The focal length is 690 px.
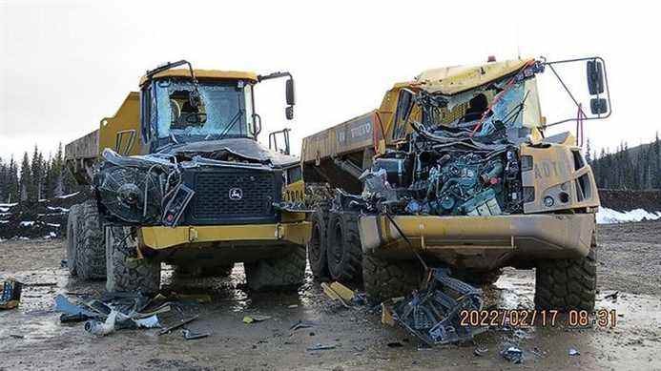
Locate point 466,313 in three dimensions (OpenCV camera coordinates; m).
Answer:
(1.16, 1.09, 5.90)

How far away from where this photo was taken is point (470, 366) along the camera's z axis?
5137 mm

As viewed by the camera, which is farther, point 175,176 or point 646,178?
point 646,178

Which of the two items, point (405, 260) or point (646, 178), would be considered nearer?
point (405, 260)

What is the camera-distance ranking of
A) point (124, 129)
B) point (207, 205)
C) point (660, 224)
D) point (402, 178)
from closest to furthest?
point (402, 178)
point (207, 205)
point (124, 129)
point (660, 224)

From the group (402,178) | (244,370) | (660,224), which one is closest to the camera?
(244,370)

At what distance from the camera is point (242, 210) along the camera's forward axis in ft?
25.6

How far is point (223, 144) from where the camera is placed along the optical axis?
27.7 ft

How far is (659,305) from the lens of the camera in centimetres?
778

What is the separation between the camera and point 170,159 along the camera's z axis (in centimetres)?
776

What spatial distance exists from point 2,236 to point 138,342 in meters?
17.9

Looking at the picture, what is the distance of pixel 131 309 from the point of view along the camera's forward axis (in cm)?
745

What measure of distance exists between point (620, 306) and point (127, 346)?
526 cm

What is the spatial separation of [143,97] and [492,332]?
546 cm

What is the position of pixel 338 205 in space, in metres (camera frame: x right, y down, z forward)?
(0.11, 0.29, 9.86)

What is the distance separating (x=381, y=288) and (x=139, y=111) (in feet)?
15.0

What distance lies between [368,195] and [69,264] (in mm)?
7390

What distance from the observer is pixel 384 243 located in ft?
20.7

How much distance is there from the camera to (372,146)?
902 centimetres

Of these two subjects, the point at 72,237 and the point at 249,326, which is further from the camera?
the point at 72,237

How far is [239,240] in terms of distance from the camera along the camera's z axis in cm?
769

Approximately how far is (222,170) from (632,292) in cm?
537

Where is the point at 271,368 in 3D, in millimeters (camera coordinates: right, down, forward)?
(-445, 1378, 5211)
